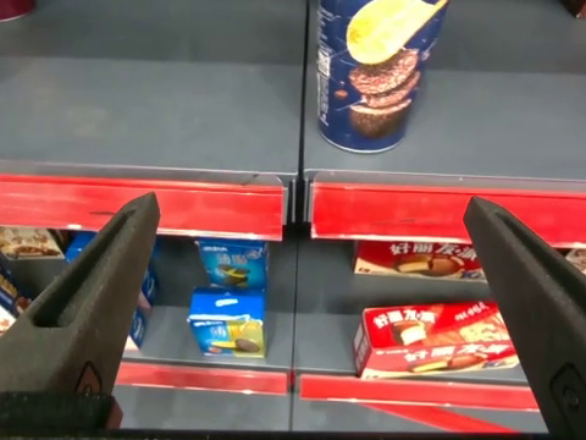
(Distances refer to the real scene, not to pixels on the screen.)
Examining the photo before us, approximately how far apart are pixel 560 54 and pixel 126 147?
389 millimetres

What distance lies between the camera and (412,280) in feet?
2.251

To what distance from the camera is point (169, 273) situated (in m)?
0.689

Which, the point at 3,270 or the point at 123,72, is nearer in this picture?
the point at 123,72

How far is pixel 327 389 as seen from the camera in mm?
608

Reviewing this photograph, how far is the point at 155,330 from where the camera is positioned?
24.47 inches

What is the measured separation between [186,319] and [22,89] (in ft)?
1.324

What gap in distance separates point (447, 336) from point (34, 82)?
530 mm

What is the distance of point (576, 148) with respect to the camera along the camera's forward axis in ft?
0.966

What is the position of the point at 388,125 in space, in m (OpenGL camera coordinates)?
(0.065, 0.064, -0.273)

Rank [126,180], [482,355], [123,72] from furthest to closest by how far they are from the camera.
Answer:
[482,355]
[123,72]
[126,180]

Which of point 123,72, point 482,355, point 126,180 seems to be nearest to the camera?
point 126,180

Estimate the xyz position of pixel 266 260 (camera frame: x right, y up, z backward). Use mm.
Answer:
(-39, -63, -617)

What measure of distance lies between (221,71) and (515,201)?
0.258 m

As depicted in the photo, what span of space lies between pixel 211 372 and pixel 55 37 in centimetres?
47.0

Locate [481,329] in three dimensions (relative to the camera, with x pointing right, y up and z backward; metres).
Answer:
(0.245, -0.142, -0.524)

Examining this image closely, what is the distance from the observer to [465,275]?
0.677m

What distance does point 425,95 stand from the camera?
332 mm

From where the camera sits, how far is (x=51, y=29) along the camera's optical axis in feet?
1.319

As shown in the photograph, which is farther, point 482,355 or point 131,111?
point 482,355

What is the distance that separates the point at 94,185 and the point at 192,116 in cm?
9.1

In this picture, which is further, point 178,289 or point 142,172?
point 178,289

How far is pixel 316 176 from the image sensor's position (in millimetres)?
273
